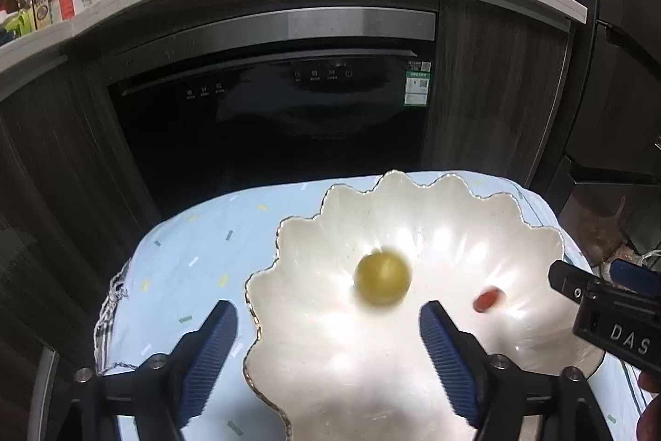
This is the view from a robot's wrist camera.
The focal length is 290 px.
Which direction should the dark oven at (x=276, y=108) be pushed, away from the camera or toward the camera, so it ends up the same distance from the lens as the green apple at (x=383, y=278)?
toward the camera
Compared with the spot now at the image centre, does the scalloped white bowl at (x=536, y=238) slip out of the picture earlier or later when the camera turns right?
later
If the camera panned left, would the scalloped white bowl at (x=536, y=238)'s distance from the centre of the view grow?
yes
For an arm entering from the right edge of the camera's view, which of the dark oven at (x=276, y=108) or the green apple at (x=383, y=278) is first in line?
the green apple
If you set aside whichever of the dark oven at (x=276, y=108) and the green apple at (x=383, y=278) is farther from the camera, is the dark oven at (x=276, y=108) what remains?
no
If this photo were flipped left-to-right, would the dark oven at (x=276, y=108) appear to the left or right of the green apple at (x=383, y=278)?
right
